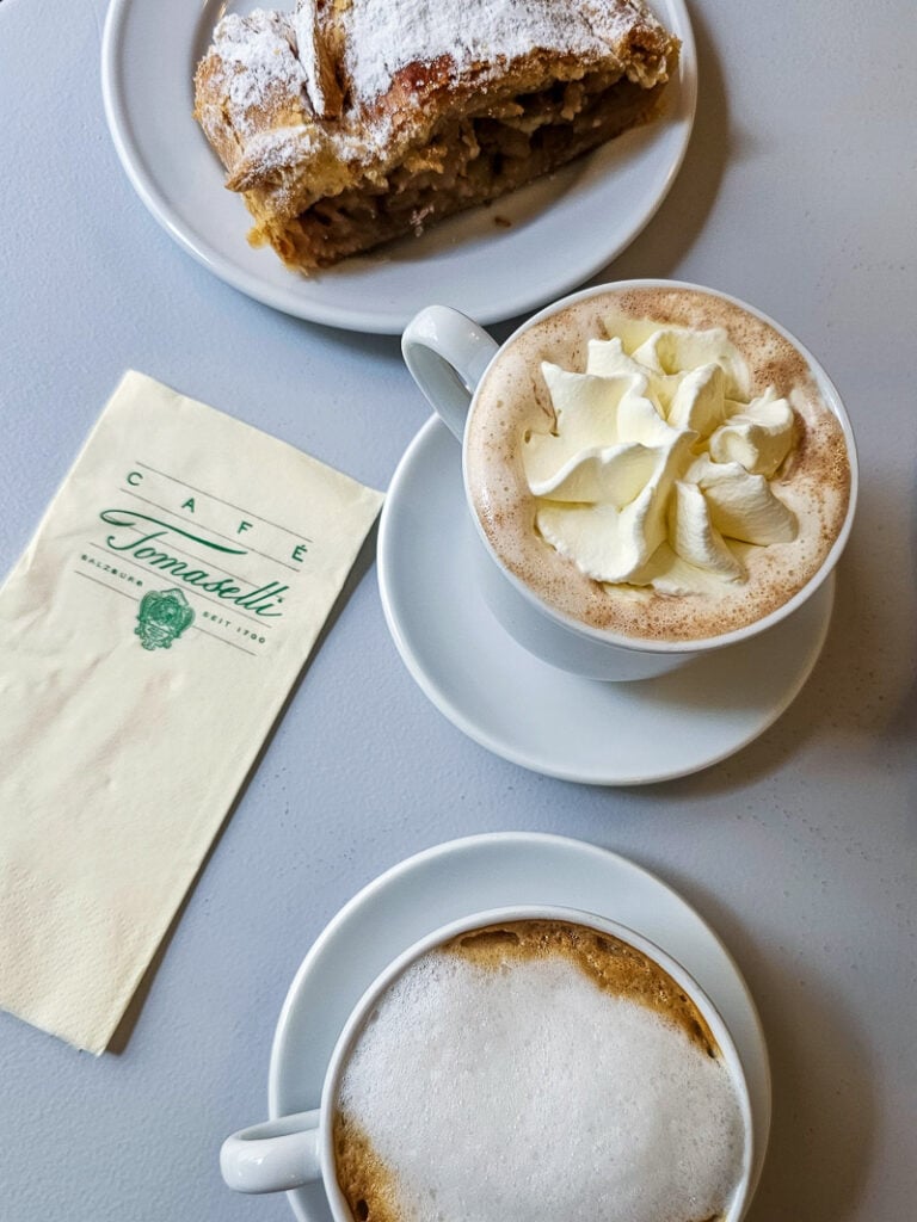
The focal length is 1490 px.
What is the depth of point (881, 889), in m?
0.466
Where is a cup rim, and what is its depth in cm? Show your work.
Location: (701, 641)
Opposite edges: (634, 282), (715, 648)
Span in pixels = √((715 − 634)² + (648 − 282)²) = 375 px
Real span ≈ 9.9 cm
Depth = focal length × real span ÷ span in pixels = 1490 × 9.9 ÷ 375 = 39.3 cm
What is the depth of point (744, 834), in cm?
46.9
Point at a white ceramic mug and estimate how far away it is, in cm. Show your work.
Location: (511, 603)
Opposite edges: (426, 309), (702, 650)
Span in pixels = √((702 − 426)² + (650 − 309)²) = 439 px
Real span ≈ 12.3 cm
Depth = focal length × real span ÷ span in pixels = 1490 × 12.3 ÷ 439 = 41.7 cm
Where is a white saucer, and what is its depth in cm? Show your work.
Location: (554, 696)
Opposite edges: (377, 567), (749, 740)
Span in pixels = √((749 − 377)² + (740 − 567)²) = 410 px
Real span ≈ 12.6 cm
Depth = focal length × real span ÷ span in pixels = 1490 × 12.6 ÷ 410 = 45.8 cm
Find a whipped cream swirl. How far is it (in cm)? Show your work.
Location: (660, 463)
Opposite edges: (631, 582), (693, 328)
Span in pixels = √((693 − 631)² + (582 − 328)²) = 261 px
Real span ≈ 7.1 cm
Depth = focal length × real span ÷ span in pixels = 1490 × 7.1 ÷ 261 = 40.5 cm
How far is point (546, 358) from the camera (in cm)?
40.7
